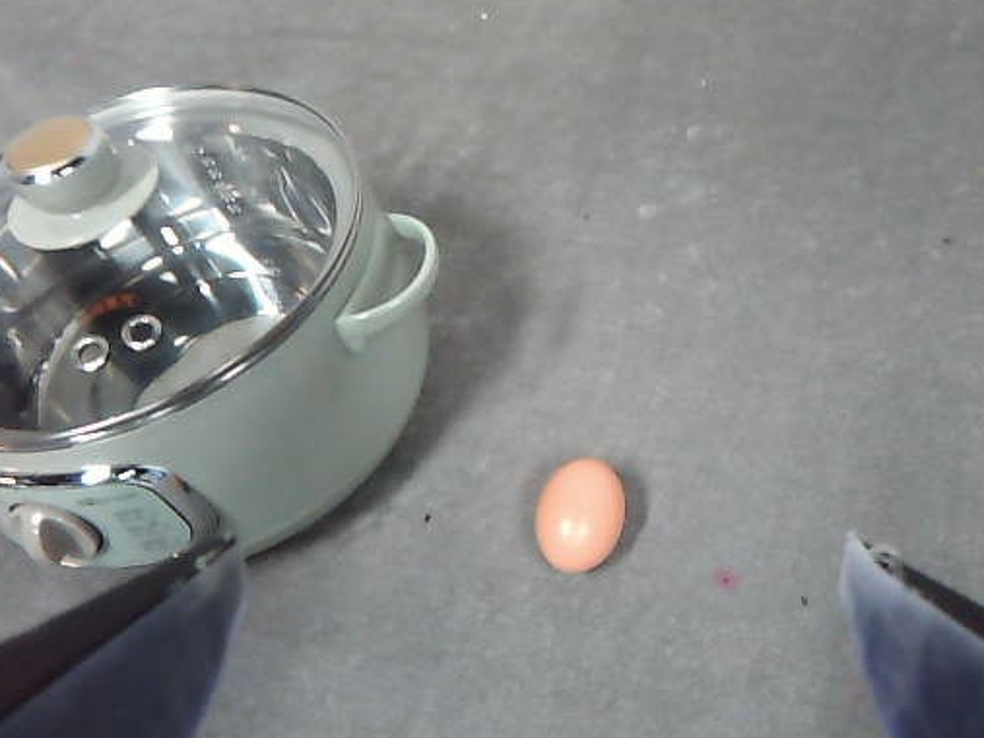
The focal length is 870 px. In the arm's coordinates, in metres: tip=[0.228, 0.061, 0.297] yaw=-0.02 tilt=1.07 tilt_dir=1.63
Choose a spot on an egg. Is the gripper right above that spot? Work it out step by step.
Egg: pixel (581, 513)
Going straight down, the gripper lands: below the picture
Error right in the picture: about -0.021 m
Error up in the picture: about 0.162 m
Picture right, in the arm's axes = (cos(yaw), sin(yaw)) = (cos(-0.02), sin(-0.02)) = (1.000, -0.020)
Picture up, in the arm's axes = (-sin(yaw), cos(yaw)) = (0.020, 1.000)
Move = error right * picture right + error up * picture up = -0.021 * (1.000, -0.020) + 0.162 * (0.020, 1.000) = (-0.018, 0.162) m
Goal = tip + move = (0.228, 0.061) + (-0.018, 0.162) = (0.210, 0.223) m
Length of the move = sqrt((-0.018)^2 + 0.162^2) = 0.163 m
Lined up (within 0.02 m)? 0.163 >= 0.02, so no
